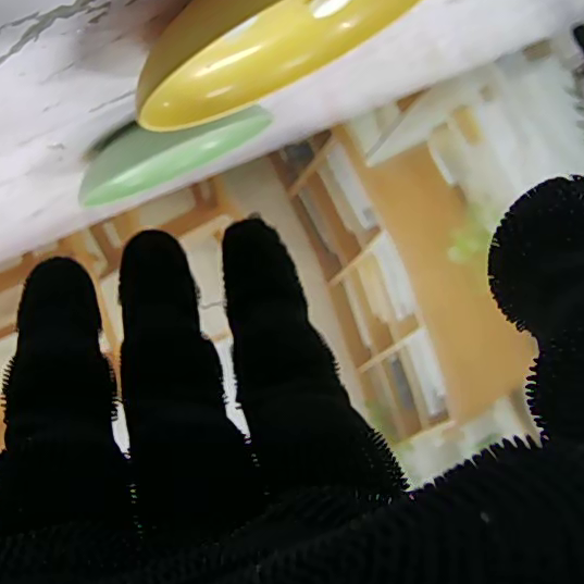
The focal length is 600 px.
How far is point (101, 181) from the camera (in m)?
0.249
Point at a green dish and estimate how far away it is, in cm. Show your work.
Pixel: (144, 157)
Edges: (82, 183), (255, 106)
Size in pixels = √((255 - 82)² + (183 - 106)²) = 189 px
Real size ≈ 8.1 cm
Distance = focal length × real size / size in pixels = 600 × 8.1 / 189 = 25.7 cm
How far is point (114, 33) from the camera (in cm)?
15.3
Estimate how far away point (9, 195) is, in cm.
26.7
